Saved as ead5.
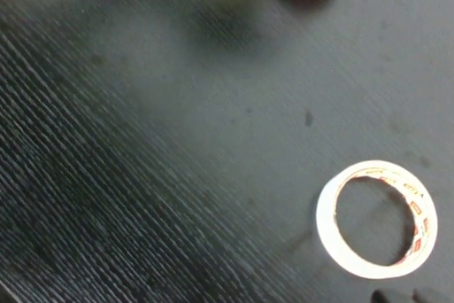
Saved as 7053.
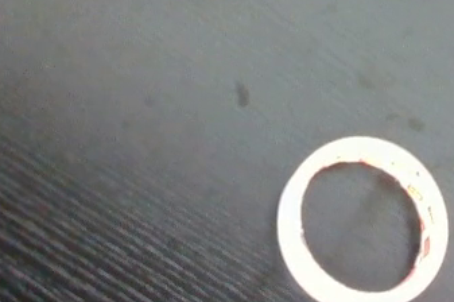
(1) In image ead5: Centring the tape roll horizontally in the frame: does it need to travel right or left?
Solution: left
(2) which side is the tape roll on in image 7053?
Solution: right
